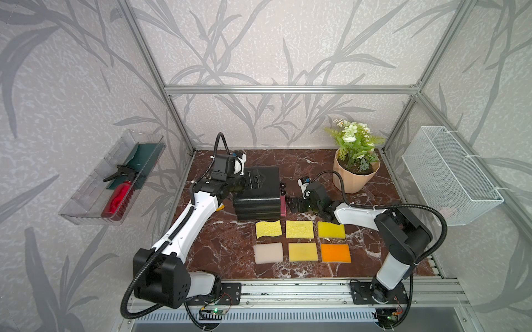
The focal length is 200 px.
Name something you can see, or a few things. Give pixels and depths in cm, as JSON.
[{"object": "yellow cellulose sponge", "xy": [294, 229], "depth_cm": 90.1}, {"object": "pale yellow foam sponge", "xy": [298, 251], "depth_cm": 83.3}, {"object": "orange foam sponge", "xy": [331, 253], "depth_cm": 84.2}, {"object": "wavy yellow cloth sponge", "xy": [263, 228], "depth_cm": 89.4}, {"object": "white wire mesh basket", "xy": [456, 187], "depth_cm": 63.7}, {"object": "green artificial plant", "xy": [352, 139], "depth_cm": 85.2}]
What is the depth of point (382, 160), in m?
1.184
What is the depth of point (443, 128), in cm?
79.7
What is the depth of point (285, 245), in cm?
86.5
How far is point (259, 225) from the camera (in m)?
0.905
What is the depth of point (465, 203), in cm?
60.9
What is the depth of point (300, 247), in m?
0.844
